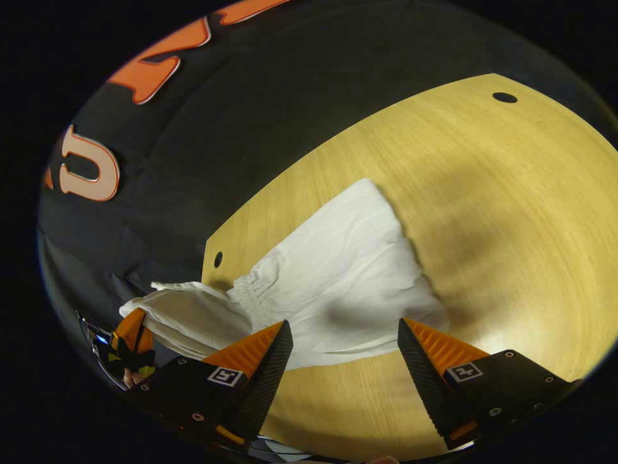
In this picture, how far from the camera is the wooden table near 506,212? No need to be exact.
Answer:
The depth is 16 cm.
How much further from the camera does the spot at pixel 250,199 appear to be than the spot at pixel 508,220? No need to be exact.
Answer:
The spot at pixel 250,199 is 43 cm farther back.
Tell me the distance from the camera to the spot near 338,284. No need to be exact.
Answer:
Around 22 cm.
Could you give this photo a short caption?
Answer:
Gripper reaching toward pale fabric on a tabletop
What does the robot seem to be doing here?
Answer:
Handling or folding a garment
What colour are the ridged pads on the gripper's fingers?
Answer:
The ridged pads are orange.
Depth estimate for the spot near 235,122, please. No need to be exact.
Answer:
The spot near 235,122 sits about 35 cm away.
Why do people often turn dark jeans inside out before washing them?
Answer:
It helps keep the outside from fading and wearing.
